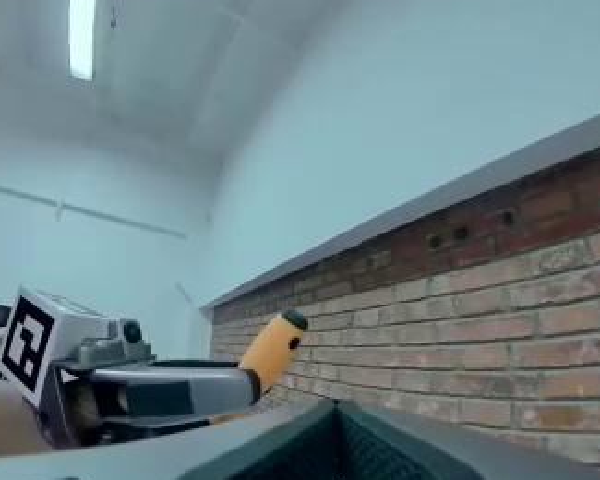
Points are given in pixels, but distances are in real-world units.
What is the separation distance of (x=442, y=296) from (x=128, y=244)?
2743 millimetres

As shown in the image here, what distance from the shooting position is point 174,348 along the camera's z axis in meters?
2.408

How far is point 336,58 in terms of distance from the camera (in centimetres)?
123.1

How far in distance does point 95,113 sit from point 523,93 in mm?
3672

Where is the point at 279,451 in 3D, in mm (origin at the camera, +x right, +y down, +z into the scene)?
(-7, 58, 65)

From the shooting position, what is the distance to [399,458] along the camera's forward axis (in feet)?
0.192

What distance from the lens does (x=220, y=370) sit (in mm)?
161

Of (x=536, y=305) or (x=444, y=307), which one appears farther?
(x=444, y=307)

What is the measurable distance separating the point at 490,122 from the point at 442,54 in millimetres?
314

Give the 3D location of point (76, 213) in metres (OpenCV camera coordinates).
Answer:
(-2.116, -0.285, 2.338)

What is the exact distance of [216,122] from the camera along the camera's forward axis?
275.9 centimetres

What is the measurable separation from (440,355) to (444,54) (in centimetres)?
78.2

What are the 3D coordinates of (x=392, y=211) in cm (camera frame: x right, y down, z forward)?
(22.7, -7.3, 66.7)

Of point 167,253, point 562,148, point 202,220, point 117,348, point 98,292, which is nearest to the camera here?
point 117,348

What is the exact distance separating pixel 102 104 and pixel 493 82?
11.337 ft

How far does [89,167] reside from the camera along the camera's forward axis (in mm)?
2502

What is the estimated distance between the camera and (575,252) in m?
0.375

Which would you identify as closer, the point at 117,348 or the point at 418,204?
the point at 117,348

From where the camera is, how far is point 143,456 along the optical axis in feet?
0.169

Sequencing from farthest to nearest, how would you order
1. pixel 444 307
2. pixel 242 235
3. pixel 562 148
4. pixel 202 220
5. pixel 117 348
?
1. pixel 202 220
2. pixel 242 235
3. pixel 444 307
4. pixel 562 148
5. pixel 117 348

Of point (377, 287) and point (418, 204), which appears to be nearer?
point (418, 204)

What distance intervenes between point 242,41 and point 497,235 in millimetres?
2267

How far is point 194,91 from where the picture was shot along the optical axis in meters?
2.493
